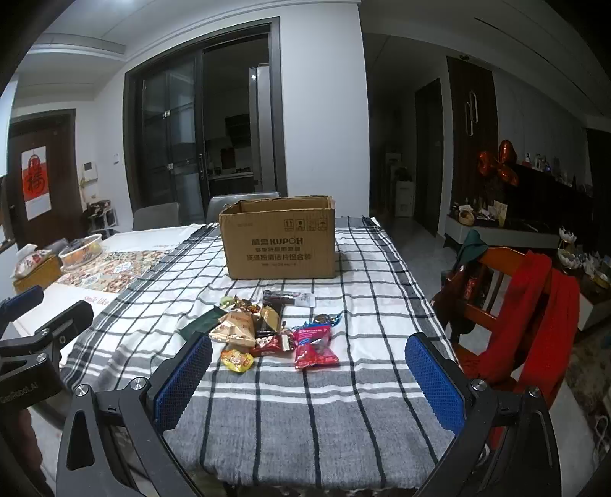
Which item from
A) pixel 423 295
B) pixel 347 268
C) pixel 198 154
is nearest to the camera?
pixel 423 295

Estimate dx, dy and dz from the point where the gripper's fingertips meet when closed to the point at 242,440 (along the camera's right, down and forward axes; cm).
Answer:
(-7.2, 15.2, 6.1)

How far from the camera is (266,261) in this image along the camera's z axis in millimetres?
484

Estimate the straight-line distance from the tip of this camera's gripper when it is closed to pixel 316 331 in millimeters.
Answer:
204

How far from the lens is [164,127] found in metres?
1.53

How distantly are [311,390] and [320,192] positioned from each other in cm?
153.1

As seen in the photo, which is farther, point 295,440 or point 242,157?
point 242,157

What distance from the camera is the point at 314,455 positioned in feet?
0.58

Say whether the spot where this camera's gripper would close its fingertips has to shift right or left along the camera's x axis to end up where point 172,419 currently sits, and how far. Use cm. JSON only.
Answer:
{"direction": "left", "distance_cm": 5.0}

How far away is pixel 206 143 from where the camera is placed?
345.8 cm

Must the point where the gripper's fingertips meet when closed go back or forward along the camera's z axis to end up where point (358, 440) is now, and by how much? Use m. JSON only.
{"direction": "forward", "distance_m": 0.061}

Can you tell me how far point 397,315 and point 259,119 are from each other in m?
1.83

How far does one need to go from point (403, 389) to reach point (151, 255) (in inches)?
32.47

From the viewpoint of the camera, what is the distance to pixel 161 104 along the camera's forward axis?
1.43 m

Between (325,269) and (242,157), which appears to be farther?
(242,157)

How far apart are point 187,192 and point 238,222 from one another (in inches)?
68.39

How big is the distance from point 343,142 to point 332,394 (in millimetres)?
1577

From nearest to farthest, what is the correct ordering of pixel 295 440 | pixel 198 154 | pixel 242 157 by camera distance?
1. pixel 295 440
2. pixel 198 154
3. pixel 242 157

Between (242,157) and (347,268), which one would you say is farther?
(242,157)

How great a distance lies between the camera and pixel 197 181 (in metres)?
1.76

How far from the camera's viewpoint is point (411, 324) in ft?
1.15

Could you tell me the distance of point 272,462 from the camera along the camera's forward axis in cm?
16.9

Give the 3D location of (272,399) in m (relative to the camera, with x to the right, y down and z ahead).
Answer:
(-0.044, 0.162, 0.244)

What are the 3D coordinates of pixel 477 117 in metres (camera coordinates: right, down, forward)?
(1.823, -1.572, 1.690)

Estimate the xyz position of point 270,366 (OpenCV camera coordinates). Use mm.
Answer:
(-51, 138, 291)

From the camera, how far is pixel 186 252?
68.4 centimetres

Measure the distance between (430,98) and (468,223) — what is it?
183.7 cm
